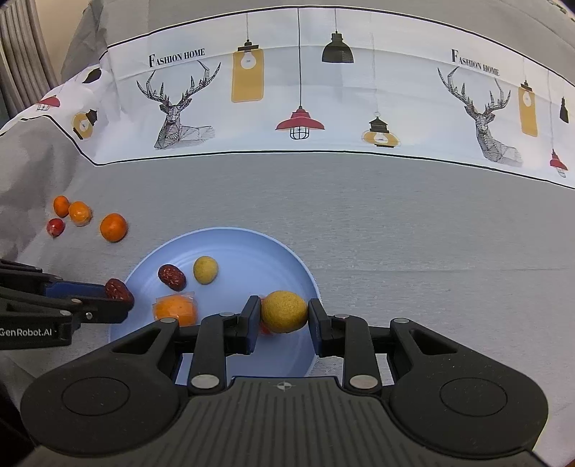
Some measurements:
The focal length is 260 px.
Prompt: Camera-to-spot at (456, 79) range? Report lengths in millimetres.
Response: Roughly 382 millimetres from the viewpoint.

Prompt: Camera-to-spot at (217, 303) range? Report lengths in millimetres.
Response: Roughly 250 millimetres from the viewpoint.

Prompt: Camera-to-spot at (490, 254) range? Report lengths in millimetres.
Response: Roughly 261 millimetres from the viewpoint.

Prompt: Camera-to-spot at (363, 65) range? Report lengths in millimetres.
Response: Roughly 403 millimetres from the viewpoint.

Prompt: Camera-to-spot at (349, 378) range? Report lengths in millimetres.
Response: Roughly 59 millimetres from the viewpoint.

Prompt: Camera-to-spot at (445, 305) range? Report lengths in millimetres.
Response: Roughly 231 millimetres from the viewpoint.

